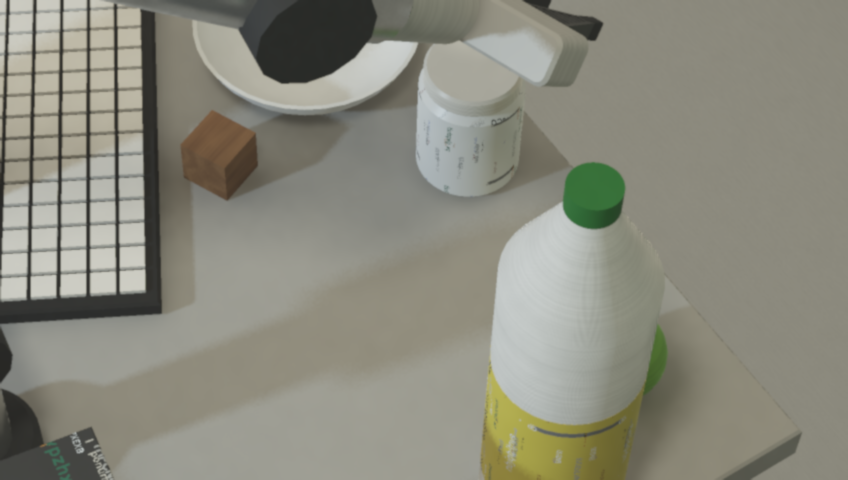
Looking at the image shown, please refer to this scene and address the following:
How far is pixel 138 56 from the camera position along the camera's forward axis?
4.788ft

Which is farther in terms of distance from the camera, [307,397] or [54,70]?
[54,70]

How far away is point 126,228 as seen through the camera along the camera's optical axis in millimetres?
1372

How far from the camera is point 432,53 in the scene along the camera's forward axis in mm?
1358

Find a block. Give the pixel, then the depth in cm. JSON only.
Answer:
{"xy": [219, 155], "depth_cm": 138.5}

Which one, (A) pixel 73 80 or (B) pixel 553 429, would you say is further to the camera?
(A) pixel 73 80

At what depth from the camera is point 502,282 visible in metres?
1.088

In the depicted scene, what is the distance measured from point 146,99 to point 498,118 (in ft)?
0.843

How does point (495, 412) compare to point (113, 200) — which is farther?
point (113, 200)

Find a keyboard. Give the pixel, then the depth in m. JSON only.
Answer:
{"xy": [78, 161], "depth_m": 1.404}

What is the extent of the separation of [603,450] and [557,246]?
16.4cm

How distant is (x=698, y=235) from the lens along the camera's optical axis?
7.921 ft

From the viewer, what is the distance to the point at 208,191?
1413 millimetres

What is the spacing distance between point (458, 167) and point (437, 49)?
81 millimetres

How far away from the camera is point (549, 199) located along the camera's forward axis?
141.6 centimetres

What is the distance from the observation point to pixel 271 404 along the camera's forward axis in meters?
1.316

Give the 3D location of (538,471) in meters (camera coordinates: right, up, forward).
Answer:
(0.065, -0.131, 1.179)

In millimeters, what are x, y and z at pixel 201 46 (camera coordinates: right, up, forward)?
(-153, 133, 1437)

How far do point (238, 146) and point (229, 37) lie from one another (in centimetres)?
11.9
